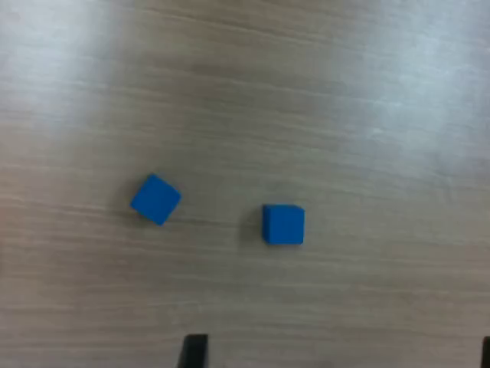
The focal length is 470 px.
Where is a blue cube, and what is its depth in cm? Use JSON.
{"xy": [157, 198], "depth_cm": 31.2}
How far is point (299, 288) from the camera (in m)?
0.364
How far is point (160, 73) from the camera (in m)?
0.332
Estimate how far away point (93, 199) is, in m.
0.329
